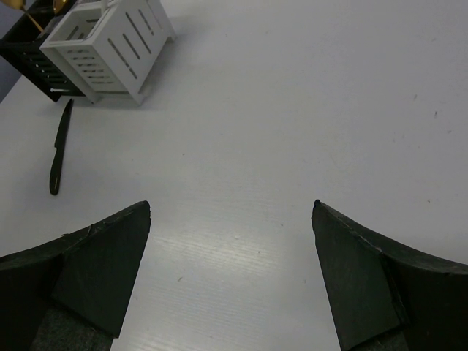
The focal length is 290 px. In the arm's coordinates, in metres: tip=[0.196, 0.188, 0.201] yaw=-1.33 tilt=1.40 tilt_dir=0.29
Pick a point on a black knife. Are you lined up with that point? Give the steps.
Black knife: at (55, 172)
Where the gripper would land if it went straight down: (283, 276)
Gap right in the picture ≈ -0.366 m
Gap up in the picture ≈ 0.176 m
Picture right, in the arm's axes = (cos(yaw), sin(yaw)) = (cos(-1.33), sin(-1.33)) = (0.238, -0.971)
Picture up, in the arm's axes = (-sin(yaw), cos(yaw)) = (0.971, 0.238)
Move = gap right × picture right + gap up × picture up = -0.366 × (0.238, -0.971) + 0.176 × (0.971, 0.238) = (0.084, 0.397) m
Target = tip + move = (0.196, 0.188) + (0.084, 0.397) = (0.280, 0.585) m
Length of the move = √(0.084² + 0.397²) = 0.406 m
Lined up (within 0.02 m)? 0.406 ≥ 0.02, so no
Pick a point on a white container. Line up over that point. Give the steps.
White container: at (106, 53)
Where the gripper would land if it went straight down: (283, 276)
Gap right in the picture ≈ -0.227 m
Gap up in the picture ≈ 0.305 m
Picture right, in the arm's axes = (cos(yaw), sin(yaw)) = (cos(-1.33), sin(-1.33)) = (0.238, -0.971)
Picture up, in the arm's axes = (-sin(yaw), cos(yaw)) = (0.971, 0.238)
Move = gap right × picture right + gap up × picture up = -0.227 × (0.238, -0.971) + 0.305 × (0.971, 0.238) = (0.242, 0.293) m
Target = tip + move = (0.196, 0.188) + (0.242, 0.293) = (0.438, 0.481) m
Length of the move = √(0.242² + 0.293²) = 0.380 m
Lined up already (within 0.02 m)? 0.380 ≥ 0.02, so no
